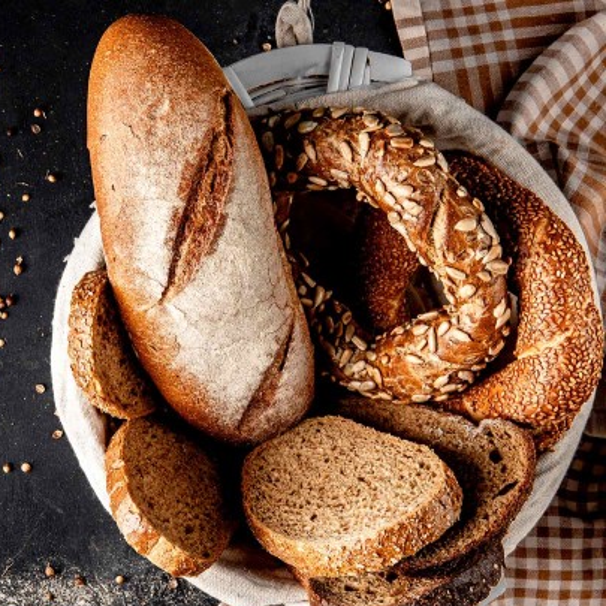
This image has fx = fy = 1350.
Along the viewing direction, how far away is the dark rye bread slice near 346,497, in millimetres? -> 625
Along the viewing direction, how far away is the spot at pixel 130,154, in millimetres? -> 579
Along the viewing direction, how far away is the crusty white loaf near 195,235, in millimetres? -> 586
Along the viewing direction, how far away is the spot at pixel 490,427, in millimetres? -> 628
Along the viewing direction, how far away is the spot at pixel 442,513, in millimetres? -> 597
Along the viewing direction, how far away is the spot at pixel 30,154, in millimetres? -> 740
